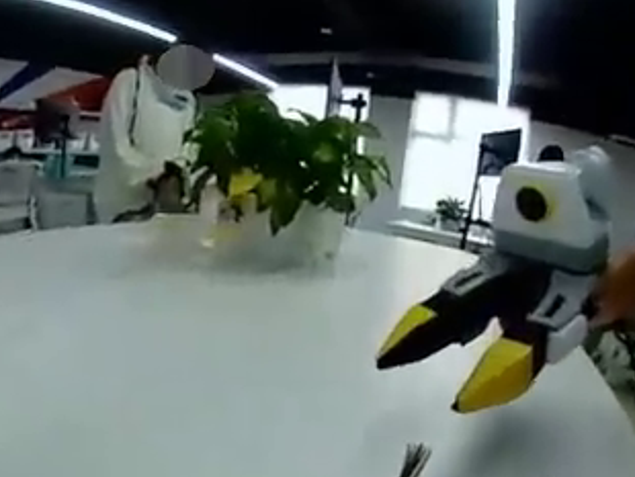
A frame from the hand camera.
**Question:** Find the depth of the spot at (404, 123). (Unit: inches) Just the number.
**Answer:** 229.9

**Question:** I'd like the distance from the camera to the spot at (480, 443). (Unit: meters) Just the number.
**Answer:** 0.261

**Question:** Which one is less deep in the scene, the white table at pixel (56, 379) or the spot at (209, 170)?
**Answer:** white table at pixel (56, 379)

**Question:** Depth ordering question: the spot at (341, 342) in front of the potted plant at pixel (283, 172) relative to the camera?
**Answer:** Yep

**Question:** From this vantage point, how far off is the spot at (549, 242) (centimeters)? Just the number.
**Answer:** 24.9

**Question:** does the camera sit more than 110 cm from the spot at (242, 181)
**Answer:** Nope

